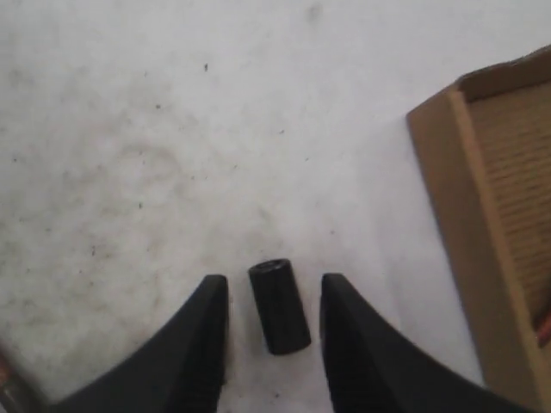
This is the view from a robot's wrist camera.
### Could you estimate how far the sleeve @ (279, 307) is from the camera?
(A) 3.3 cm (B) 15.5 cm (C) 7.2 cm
(B)

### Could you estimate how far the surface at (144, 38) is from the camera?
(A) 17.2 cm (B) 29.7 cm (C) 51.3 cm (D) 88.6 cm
(A)

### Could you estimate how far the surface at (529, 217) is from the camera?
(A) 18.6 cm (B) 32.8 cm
(A)

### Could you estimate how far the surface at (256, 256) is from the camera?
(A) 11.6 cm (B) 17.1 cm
(B)

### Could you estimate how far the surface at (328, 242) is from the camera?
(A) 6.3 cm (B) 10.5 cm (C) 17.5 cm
(C)

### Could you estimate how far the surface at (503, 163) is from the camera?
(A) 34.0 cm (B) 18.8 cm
(B)

